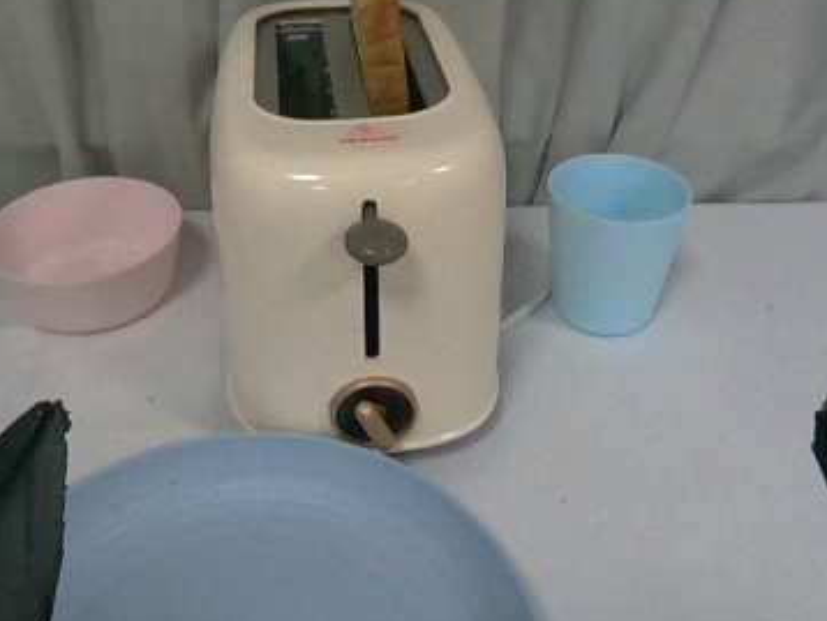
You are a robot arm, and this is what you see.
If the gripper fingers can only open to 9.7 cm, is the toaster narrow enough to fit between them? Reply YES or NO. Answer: NO.
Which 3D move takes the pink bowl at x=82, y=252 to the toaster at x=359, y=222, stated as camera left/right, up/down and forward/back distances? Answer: 17.0 cm right, 2.5 cm up, 22.9 cm back.
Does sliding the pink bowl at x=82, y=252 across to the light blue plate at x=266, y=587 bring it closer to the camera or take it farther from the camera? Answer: Closer.
